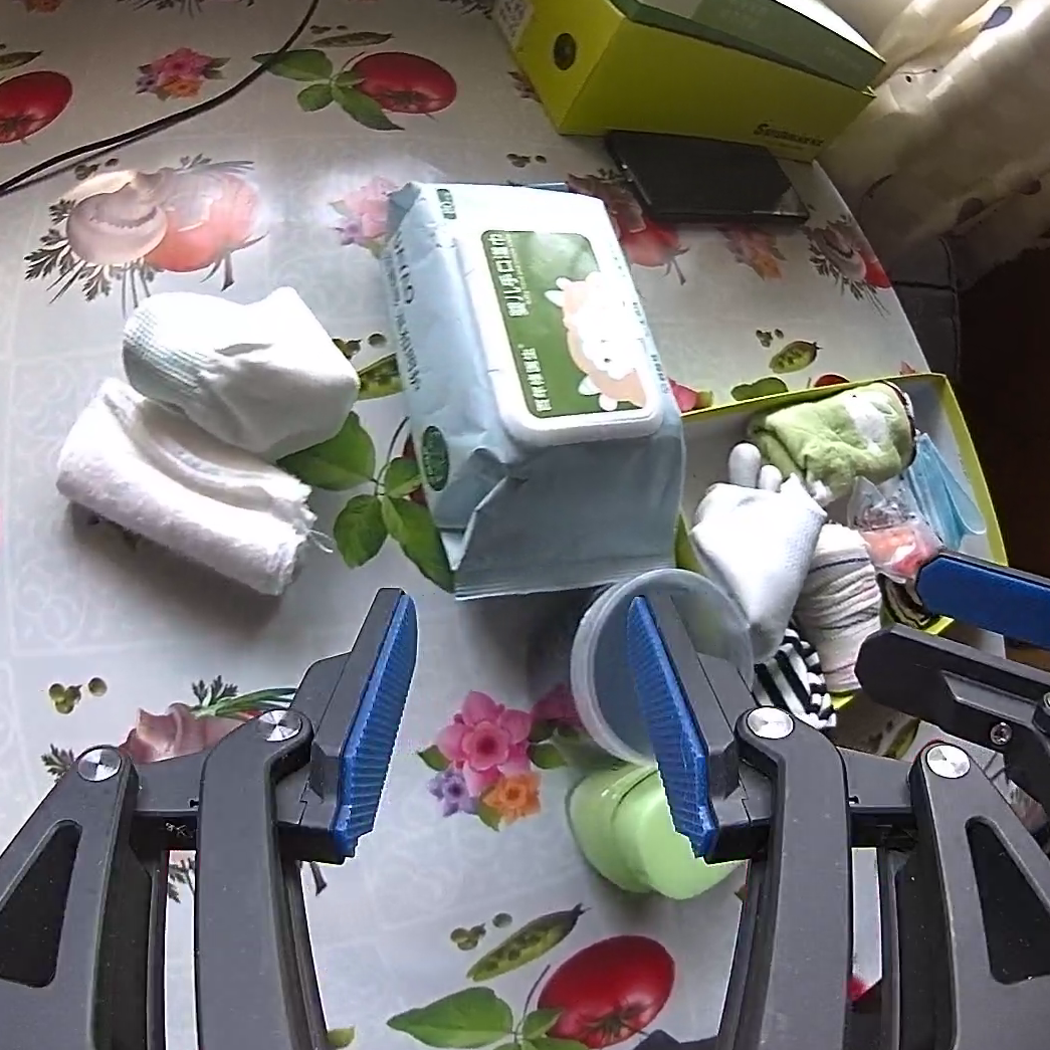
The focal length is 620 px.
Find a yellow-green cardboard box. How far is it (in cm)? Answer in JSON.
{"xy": [601, 71], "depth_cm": 31.6}
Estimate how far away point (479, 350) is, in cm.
21.0
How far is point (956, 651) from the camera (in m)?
0.10
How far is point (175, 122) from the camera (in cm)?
27.0
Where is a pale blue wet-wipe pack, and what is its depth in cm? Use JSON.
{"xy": [546, 421], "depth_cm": 20.4}
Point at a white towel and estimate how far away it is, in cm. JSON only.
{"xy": [138, 466], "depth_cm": 19.3}
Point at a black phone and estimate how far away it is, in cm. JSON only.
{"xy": [690, 180], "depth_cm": 37.6}
